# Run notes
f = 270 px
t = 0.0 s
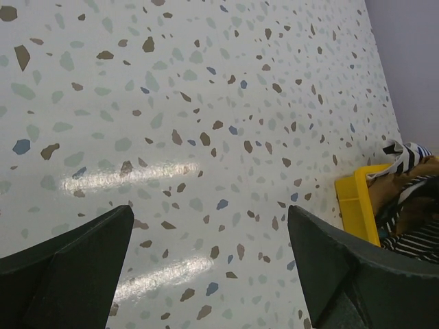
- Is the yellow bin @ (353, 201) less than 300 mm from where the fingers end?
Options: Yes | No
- No
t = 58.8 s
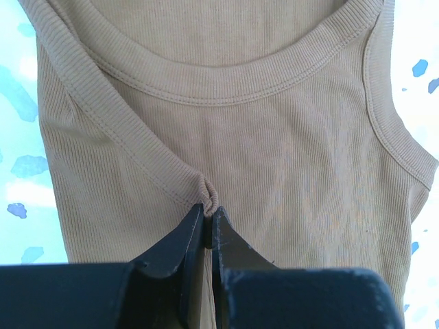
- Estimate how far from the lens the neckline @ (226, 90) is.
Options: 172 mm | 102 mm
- 172 mm
